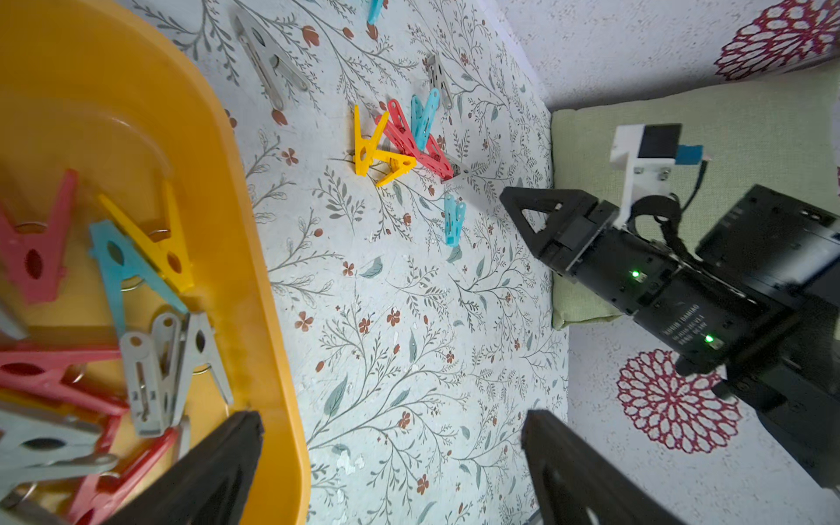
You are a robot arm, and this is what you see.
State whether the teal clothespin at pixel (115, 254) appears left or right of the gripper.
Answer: Left.
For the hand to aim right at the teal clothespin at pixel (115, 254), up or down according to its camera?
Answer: Up.
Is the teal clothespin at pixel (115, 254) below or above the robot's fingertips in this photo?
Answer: Above.
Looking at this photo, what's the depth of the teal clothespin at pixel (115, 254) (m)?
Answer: 0.143 m.
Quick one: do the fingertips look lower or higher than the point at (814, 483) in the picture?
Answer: Higher.
